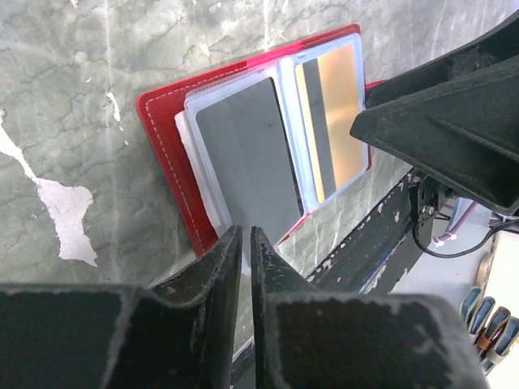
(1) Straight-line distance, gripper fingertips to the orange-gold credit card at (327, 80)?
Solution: 10.0 cm
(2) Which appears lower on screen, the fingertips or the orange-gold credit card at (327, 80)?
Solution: the fingertips
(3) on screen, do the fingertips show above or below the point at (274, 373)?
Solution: above
